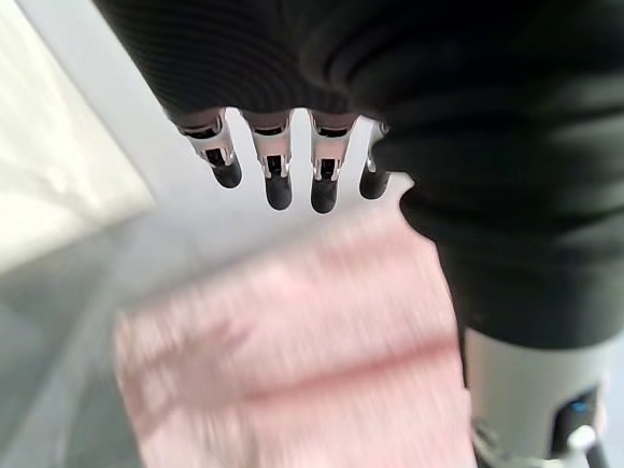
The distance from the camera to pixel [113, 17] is 0.071 m.
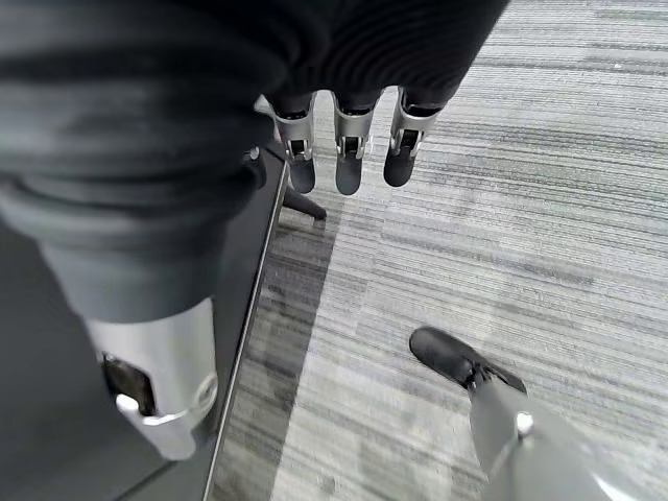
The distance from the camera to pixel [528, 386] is 0.532 m.
